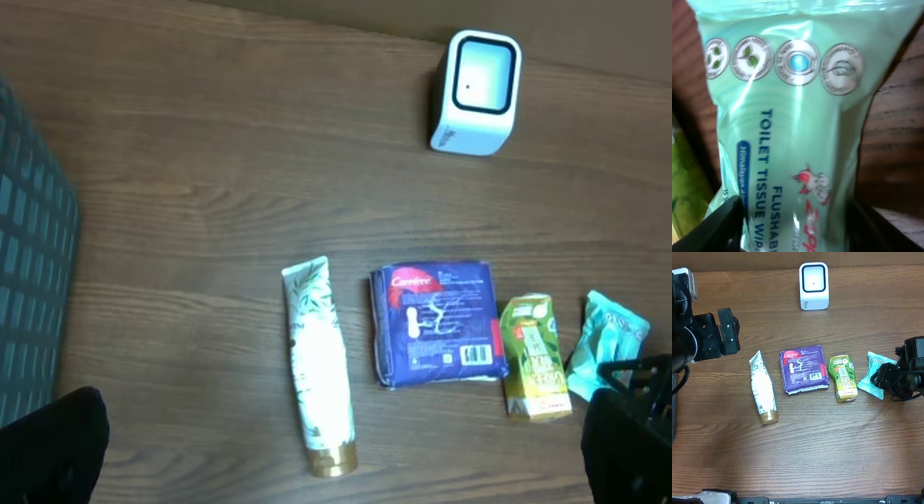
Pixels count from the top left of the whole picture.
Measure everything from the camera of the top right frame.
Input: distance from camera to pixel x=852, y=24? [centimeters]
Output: 7.2
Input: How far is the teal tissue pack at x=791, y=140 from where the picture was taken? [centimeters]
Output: 7.8
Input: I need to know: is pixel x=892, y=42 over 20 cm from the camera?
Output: Nope
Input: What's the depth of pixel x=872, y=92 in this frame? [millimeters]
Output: 84
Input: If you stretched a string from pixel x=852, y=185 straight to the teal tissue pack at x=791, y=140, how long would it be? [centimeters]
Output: 3.6
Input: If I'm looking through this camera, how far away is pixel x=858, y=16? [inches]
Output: 2.9
